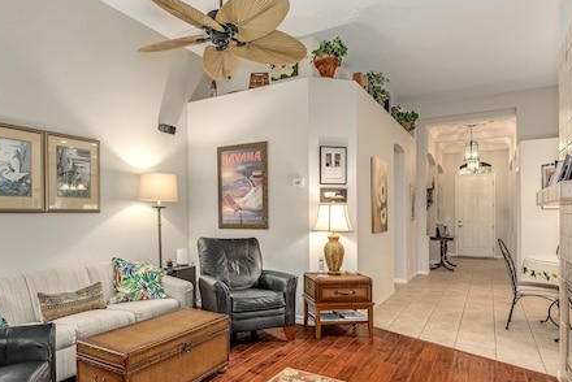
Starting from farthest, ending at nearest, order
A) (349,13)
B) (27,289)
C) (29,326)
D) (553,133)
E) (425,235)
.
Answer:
(425,235), (553,133), (349,13), (27,289), (29,326)

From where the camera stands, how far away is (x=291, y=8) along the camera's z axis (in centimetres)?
427

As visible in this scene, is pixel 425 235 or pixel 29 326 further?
pixel 425 235

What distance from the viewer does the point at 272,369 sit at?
3050mm

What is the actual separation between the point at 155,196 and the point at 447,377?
312 cm

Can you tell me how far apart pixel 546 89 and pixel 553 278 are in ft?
13.0

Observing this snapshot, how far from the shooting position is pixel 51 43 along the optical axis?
3442 mm

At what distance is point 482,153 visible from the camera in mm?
11615

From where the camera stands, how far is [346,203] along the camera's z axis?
4613 millimetres

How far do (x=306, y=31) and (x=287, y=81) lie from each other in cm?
65

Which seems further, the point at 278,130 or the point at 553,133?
the point at 553,133

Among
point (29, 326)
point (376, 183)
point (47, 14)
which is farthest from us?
point (376, 183)

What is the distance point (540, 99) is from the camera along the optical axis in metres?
7.25

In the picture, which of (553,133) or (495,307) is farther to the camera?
(553,133)

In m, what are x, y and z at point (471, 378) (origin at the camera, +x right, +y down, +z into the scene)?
(1.36, 1.41, 3.06)

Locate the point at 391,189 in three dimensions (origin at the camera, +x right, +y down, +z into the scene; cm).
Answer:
(154, 0, 624)

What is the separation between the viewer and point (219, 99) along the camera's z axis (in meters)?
5.02

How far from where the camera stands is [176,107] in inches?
197

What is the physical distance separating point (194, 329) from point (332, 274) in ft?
6.10

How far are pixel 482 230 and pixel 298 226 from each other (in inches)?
327

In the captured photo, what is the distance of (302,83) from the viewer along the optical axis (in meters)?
4.55

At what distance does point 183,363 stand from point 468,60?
18.1 feet

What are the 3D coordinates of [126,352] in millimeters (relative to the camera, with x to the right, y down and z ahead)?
(-909, 925, 2106)
